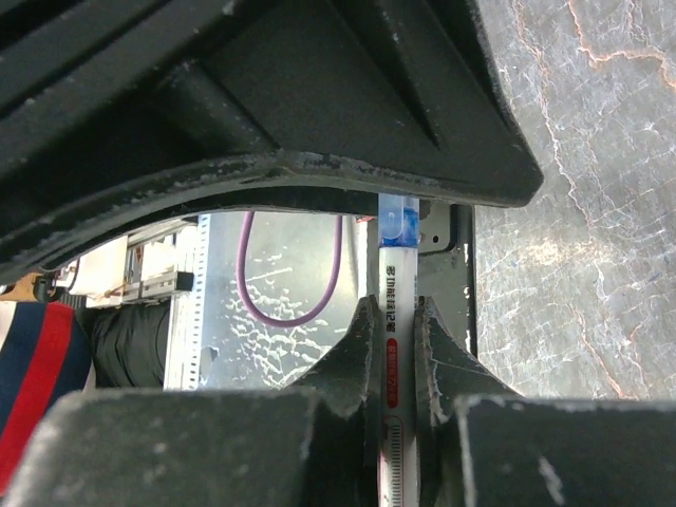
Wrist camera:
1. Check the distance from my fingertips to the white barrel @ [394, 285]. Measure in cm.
2.1 cm
